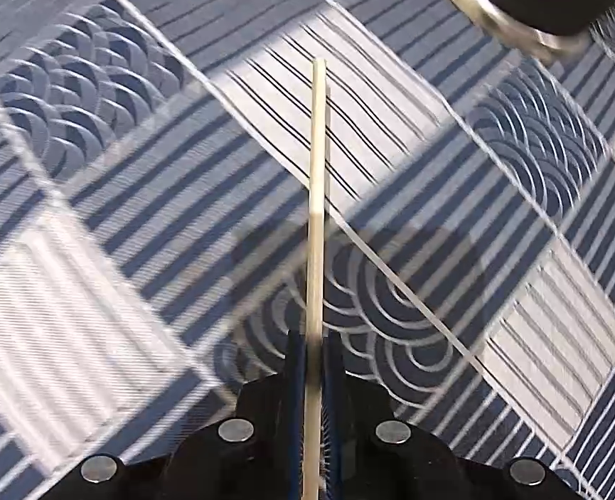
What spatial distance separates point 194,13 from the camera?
0.168 m

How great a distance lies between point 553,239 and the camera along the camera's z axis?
18.0 cm

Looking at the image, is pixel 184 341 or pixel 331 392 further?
pixel 184 341

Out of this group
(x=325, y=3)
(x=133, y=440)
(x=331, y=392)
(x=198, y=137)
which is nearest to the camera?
(x=331, y=392)

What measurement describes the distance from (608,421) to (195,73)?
254mm

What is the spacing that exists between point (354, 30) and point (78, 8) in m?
0.129

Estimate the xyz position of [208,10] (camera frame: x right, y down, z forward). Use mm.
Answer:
(-44, -106, 169)

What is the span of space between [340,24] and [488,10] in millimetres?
83

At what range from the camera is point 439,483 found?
0.063 m

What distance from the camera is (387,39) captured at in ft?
0.600

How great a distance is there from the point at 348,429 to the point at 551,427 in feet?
0.457

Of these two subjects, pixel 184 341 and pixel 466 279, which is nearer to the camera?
pixel 184 341

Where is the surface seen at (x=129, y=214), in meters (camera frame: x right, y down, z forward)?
(-0.064, -0.013, 0.149)

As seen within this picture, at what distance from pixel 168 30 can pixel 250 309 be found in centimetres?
12.2

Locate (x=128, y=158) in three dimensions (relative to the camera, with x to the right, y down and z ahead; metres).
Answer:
(-0.067, -0.034, 0.152)

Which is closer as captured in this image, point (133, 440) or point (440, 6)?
point (133, 440)

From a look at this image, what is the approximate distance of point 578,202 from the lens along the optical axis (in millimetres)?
188

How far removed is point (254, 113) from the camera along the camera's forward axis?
0.539ft

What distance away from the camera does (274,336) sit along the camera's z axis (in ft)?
0.497

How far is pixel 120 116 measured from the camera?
15.4 cm

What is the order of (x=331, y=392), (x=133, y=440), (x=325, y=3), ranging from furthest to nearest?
1. (x=325, y=3)
2. (x=133, y=440)
3. (x=331, y=392)

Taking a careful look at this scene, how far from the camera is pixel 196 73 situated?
0.163 metres
